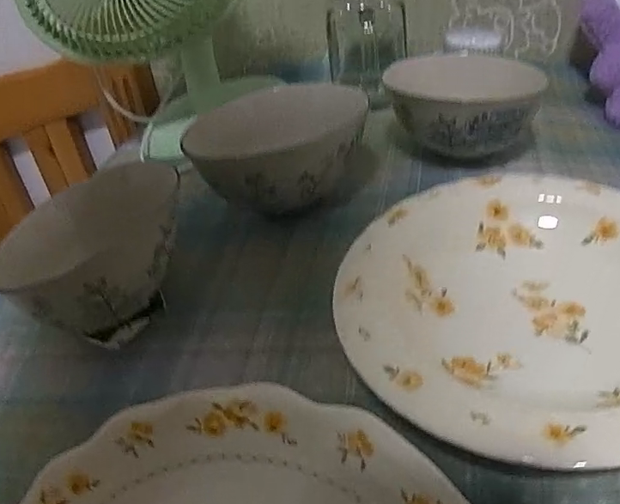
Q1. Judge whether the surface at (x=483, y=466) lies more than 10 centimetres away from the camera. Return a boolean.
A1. True

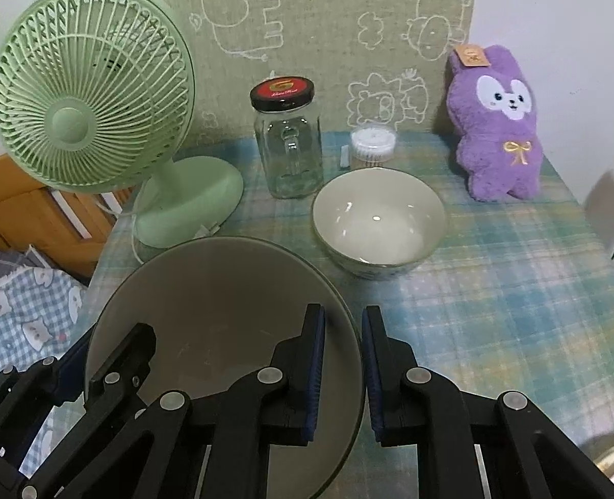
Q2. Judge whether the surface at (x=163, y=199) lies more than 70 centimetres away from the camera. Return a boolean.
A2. False

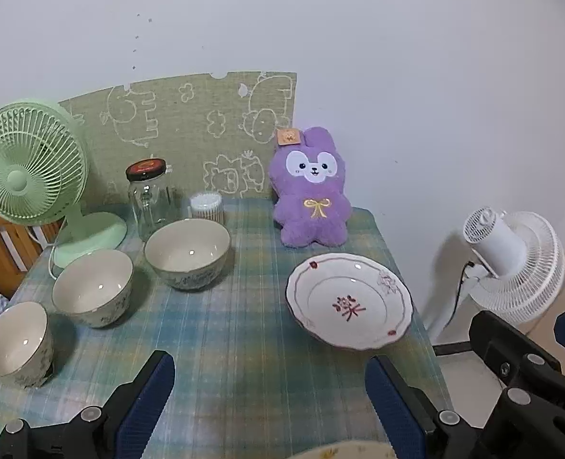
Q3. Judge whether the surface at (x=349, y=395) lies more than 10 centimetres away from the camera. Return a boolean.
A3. True

